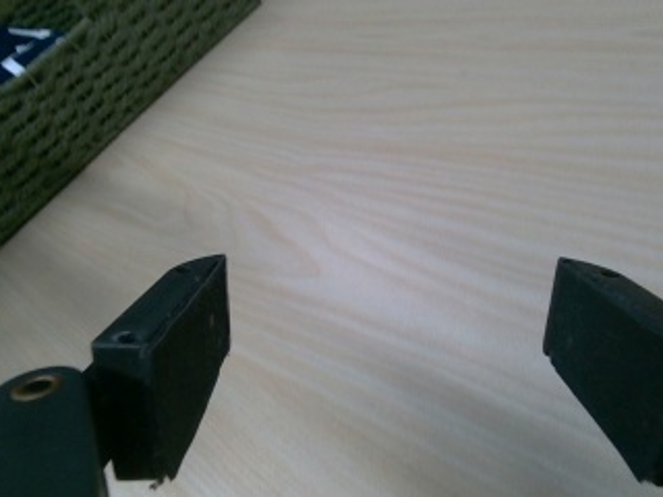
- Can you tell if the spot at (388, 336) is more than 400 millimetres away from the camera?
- No.
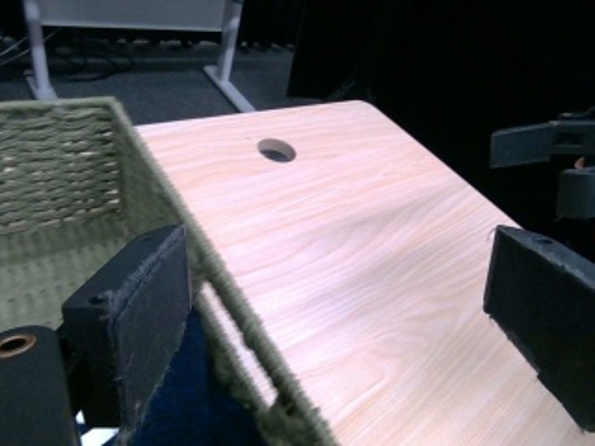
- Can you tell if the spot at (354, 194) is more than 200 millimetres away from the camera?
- Yes.
